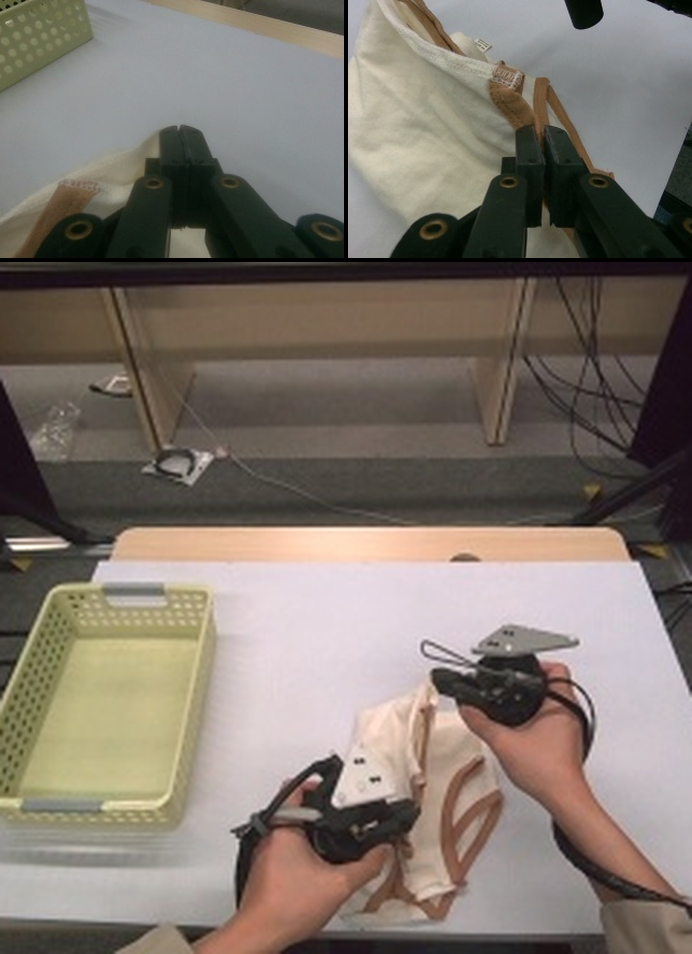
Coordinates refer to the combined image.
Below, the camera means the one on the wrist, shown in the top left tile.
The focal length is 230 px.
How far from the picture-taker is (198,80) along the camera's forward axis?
0.280m

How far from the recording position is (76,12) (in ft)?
1.026

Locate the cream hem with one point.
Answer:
(108, 167)

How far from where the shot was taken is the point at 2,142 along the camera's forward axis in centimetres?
23.3

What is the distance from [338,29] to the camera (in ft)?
5.262

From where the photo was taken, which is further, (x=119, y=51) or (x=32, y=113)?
(x=119, y=51)

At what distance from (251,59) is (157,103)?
138mm

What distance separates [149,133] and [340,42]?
1.035ft

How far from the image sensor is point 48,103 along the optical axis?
0.876 ft

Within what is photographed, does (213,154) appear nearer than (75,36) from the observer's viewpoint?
Yes

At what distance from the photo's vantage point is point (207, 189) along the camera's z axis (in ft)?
0.252

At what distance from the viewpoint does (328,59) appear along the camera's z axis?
0.959 ft

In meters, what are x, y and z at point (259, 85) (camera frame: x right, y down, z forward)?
(0.098, -0.049, 0.269)

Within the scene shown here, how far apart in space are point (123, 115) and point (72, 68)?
12.3cm

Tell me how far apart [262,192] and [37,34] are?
0.313 m

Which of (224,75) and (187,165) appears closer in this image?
(187,165)

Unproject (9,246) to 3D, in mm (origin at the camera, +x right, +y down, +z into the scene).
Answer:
(-121, 88, 165)

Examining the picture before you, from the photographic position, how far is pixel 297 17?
174.4cm
